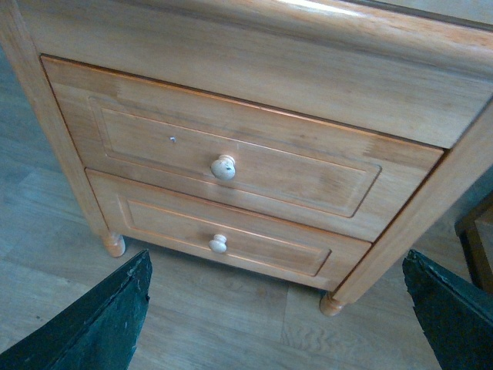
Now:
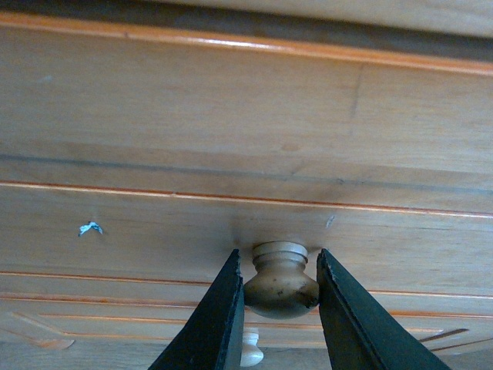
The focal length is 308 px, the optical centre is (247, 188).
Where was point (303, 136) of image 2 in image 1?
[216, 114]
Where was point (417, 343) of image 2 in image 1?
on the gripper
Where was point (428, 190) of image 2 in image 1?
[249, 134]
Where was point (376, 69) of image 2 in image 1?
[229, 102]
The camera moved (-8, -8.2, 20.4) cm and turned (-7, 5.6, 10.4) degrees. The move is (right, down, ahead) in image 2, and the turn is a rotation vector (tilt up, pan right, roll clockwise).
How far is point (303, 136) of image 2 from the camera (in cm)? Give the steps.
Same point in image 1: (216, 114)
Lens distortion: small
Without the rotation = (216, 114) rotated by (7, -5.6, -10.4) degrees = (166, 81)
Shift in x = 166 − 303 = -137 px
Pixels from centre = 166 − 247 = -81 px
Depth = (focal length × move right − pixels from centre × move ahead) ÷ shift = (308 × (-8) − (-81) × 20.4) ÷ (-137) = (-2464 − (-1652.4)) ÷ (-137) = -811.6 ÷ (-137) = 5.9 cm
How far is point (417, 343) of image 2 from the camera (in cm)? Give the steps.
Same point in image 1: it moves with the camera, so can't triangulate
Estimated depth ≈ 6.2 cm
